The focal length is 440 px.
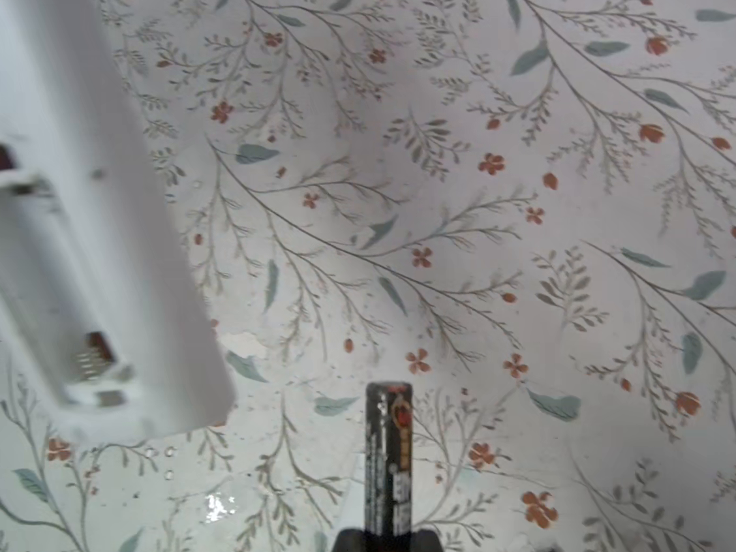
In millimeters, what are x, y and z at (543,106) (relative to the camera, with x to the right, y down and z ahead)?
(123, -110, 306)

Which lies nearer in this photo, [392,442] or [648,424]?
[392,442]

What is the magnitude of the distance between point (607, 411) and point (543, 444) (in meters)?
0.04

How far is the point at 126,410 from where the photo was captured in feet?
0.37

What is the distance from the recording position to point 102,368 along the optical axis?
0.376ft

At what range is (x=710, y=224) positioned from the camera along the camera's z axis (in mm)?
253

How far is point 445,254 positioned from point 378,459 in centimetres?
19.4

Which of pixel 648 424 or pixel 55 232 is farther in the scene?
pixel 648 424

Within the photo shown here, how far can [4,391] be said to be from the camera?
0.921 ft

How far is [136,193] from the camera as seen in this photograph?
99 mm

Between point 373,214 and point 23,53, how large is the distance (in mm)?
217

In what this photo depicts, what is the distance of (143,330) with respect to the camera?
0.343 feet

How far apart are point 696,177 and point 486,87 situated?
14.8 cm

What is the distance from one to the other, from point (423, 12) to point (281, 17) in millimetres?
118

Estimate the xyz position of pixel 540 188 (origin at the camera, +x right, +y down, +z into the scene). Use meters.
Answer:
(0.112, -0.052, 0.281)

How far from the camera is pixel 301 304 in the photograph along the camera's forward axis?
10.76 inches

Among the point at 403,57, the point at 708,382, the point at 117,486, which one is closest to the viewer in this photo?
the point at 708,382

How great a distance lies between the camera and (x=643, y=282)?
24.6 centimetres

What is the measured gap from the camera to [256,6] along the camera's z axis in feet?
1.29

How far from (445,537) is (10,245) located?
0.674 ft

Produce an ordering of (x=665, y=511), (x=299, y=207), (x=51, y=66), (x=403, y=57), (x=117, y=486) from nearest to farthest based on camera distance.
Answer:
(x=51, y=66) → (x=665, y=511) → (x=117, y=486) → (x=299, y=207) → (x=403, y=57)

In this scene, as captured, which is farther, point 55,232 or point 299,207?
point 299,207

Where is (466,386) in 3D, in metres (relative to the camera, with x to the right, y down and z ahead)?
(0.055, 0.058, 0.238)
